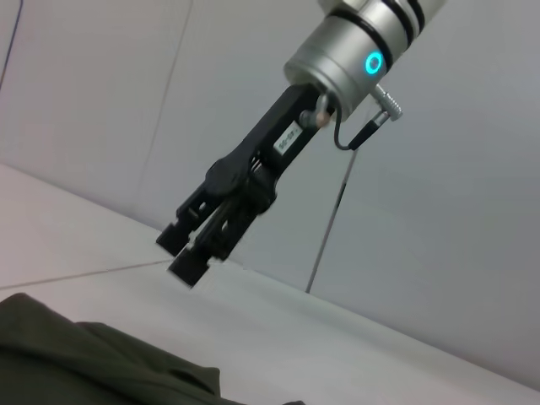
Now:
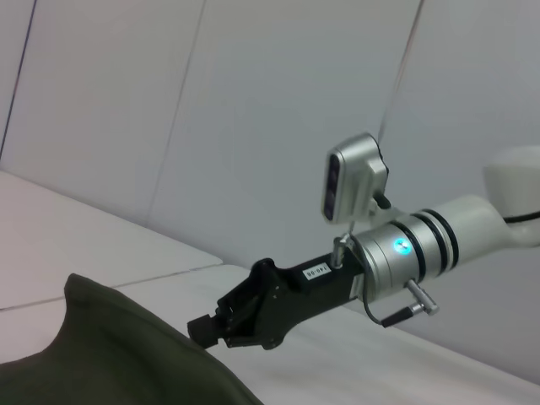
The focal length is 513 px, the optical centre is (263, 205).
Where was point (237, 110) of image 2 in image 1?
[223, 104]
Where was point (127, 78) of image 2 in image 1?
[115, 69]
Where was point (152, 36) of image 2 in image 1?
[140, 28]
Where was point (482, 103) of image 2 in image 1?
[460, 103]
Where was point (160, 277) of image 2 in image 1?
[142, 265]
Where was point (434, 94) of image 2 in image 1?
[414, 94]
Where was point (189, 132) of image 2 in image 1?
[175, 124]
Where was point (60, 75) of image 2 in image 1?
[47, 63]
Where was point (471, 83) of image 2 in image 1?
[450, 83]
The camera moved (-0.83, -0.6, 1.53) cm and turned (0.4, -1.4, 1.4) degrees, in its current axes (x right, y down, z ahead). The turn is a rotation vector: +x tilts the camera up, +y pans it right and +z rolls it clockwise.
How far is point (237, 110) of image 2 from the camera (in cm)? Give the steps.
In image 1: (223, 104)
Lens distortion: small
Corrected for the turn = (223, 104) rotated by (-0.4, 1.4, -1.4) degrees = (233, 109)
Disparity in x = 233 − 237 = -4 px, too small to triangulate
Depth by eye ≈ 90.5 cm
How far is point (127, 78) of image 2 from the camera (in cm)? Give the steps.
In image 1: (115, 69)
Lens distortion: small
Corrected for the turn = (115, 69) rotated by (-0.4, 1.4, -1.4) degrees = (126, 77)
Disparity in x = 126 − 127 = -1 px, too small to triangulate
Depth by eye ≈ 98.5 cm
